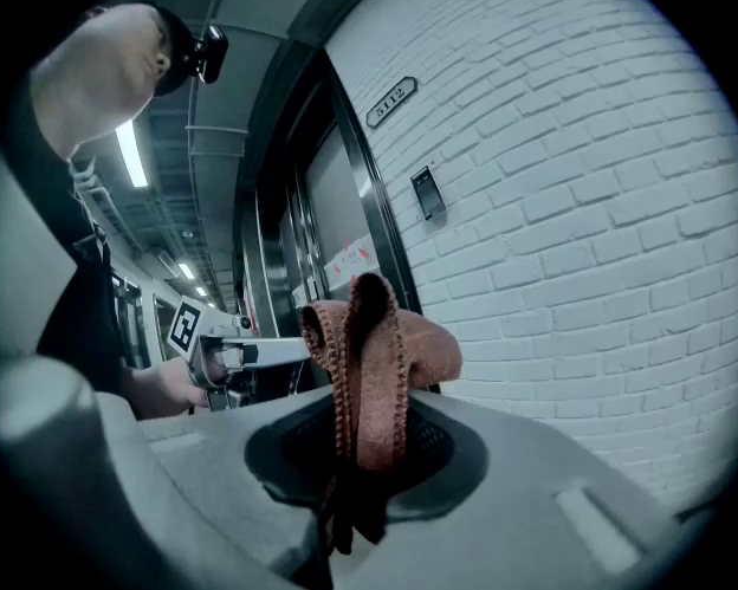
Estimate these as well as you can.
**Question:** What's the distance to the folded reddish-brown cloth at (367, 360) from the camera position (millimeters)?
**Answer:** 80

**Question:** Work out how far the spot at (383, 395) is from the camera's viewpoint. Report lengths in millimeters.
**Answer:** 75

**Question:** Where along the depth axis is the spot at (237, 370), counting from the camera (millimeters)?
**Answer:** 165

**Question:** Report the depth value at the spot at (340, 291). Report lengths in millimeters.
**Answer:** 1274

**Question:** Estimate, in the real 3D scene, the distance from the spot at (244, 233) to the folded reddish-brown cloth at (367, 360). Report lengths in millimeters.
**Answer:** 2908

